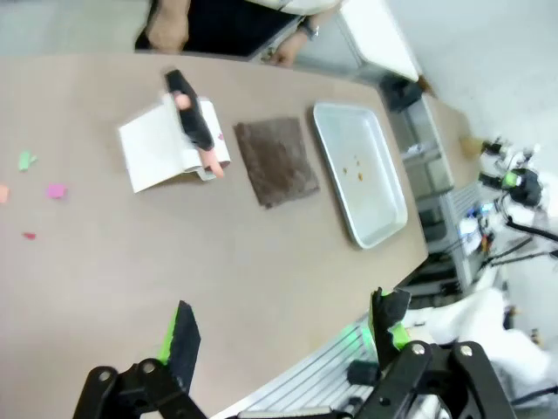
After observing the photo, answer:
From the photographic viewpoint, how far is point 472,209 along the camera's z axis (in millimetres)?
2239

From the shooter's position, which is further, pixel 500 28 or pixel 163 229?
pixel 500 28

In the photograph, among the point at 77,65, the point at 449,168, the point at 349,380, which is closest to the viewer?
the point at 77,65

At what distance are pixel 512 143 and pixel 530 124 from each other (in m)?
0.343

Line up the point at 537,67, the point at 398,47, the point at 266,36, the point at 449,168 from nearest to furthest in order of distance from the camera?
1. the point at 266,36
2. the point at 398,47
3. the point at 449,168
4. the point at 537,67

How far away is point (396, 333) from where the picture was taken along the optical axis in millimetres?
108

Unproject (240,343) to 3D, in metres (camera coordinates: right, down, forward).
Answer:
(-0.072, 0.188, 0.477)

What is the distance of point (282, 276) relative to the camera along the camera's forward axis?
56.3 cm

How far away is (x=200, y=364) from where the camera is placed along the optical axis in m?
0.424

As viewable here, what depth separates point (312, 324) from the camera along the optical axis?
59.1cm

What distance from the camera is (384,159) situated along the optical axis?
89.9 cm

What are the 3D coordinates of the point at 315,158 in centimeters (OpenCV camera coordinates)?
(6.8, -15.2, 69.5)

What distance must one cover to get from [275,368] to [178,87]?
1.509 feet

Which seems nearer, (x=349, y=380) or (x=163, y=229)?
(x=163, y=229)

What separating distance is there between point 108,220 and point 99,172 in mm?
69

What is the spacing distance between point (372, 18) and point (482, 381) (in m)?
1.604

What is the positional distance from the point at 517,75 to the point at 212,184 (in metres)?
3.944

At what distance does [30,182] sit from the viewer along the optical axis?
31.0 centimetres

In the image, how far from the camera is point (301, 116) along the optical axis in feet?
2.278

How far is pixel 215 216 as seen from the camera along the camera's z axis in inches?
19.55

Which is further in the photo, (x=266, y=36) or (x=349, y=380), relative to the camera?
(x=349, y=380)

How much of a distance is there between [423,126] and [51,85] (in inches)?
154.74

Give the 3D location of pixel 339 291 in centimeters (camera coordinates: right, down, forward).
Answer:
(11.7, 14.0, 66.1)
